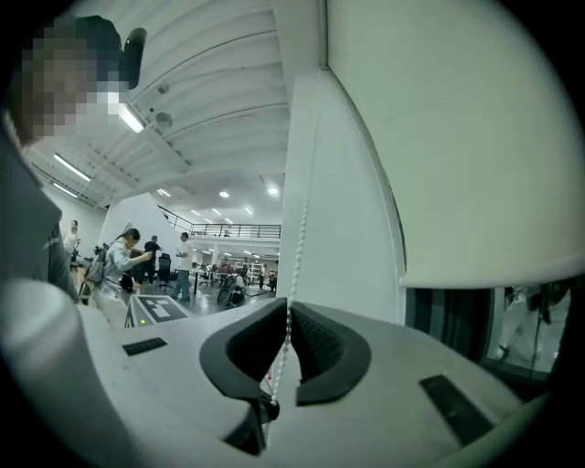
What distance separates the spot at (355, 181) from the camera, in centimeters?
27.6cm from the camera.
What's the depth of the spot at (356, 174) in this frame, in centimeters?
That's 28.1cm.
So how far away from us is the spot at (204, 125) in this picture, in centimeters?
Depth: 120.9cm.
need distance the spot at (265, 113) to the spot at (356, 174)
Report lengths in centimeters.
144.1cm or so.
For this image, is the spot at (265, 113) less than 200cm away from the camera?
Yep
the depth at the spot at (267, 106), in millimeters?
Maybe 1067mm.
